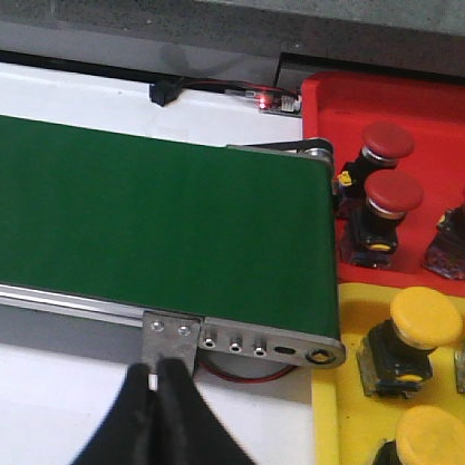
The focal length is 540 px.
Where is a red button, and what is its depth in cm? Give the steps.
Position in the image: (389, 139)
Edge pixels: (364, 140), (413, 140)
Apparent size = 413 - 364 = 49 px
True size ≈ 3.5 cm
Depth = focal length · true size / apparent size = 540 · 3.5 / 49 = 38.6 cm
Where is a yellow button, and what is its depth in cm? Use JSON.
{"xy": [436, 446], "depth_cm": 25.7}
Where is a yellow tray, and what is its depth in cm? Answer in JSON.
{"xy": [351, 423], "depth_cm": 34.0}
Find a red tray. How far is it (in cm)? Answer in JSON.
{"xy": [458, 125], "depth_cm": 53.1}
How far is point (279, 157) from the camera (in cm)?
39.4
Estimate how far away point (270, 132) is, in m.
0.529
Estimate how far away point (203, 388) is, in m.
0.356
